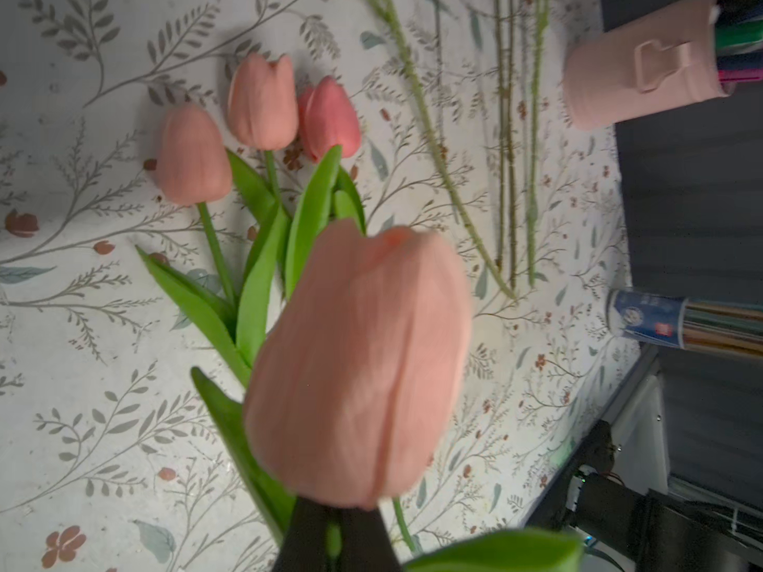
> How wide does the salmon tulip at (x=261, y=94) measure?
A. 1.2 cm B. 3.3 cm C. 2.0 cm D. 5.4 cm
B
